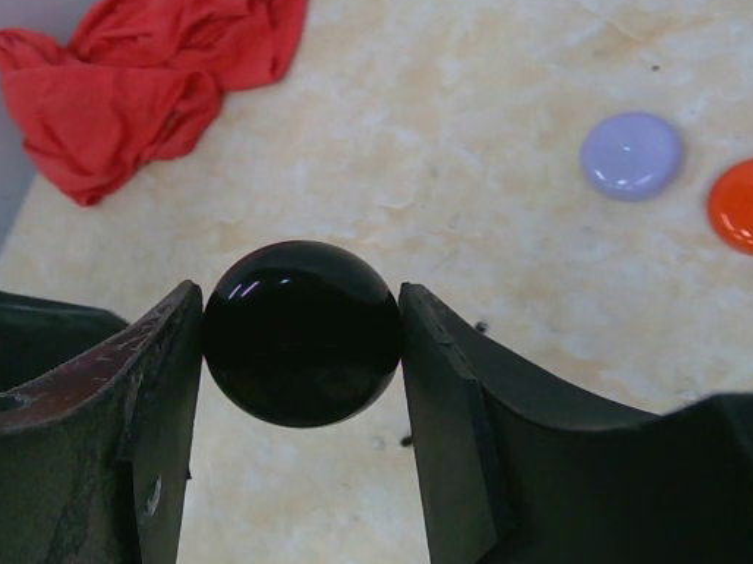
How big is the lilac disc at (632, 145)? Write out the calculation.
Actual size ≈ 4.8 cm
Edges: (632, 113), (632, 201)
Apparent size = 201 - 113 = 88 px
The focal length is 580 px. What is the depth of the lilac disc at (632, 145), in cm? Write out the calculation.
Depth = focal length * actual size / apparent size = 580 * 4.8 / 88 = 31.6 cm
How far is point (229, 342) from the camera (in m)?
0.130
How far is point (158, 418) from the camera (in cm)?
9.8
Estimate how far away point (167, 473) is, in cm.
10.4
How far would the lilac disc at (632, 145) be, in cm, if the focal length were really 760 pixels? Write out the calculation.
Depth = focal length * actual size / apparent size = 760 * 4.8 / 88 = 41.5 cm
